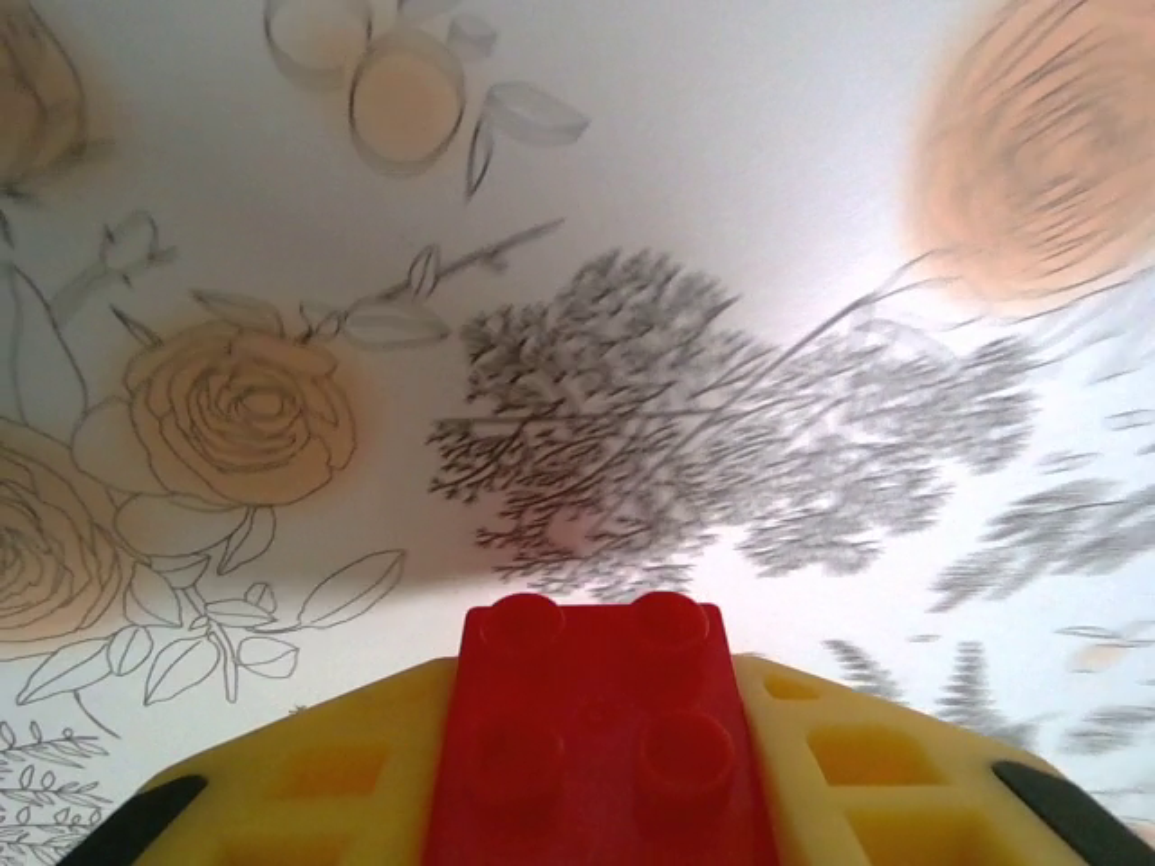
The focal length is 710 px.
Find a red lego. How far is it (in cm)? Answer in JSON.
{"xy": [600, 747], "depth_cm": 7.0}
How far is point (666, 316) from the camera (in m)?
0.087
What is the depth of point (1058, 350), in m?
0.098
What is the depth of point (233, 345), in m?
0.082
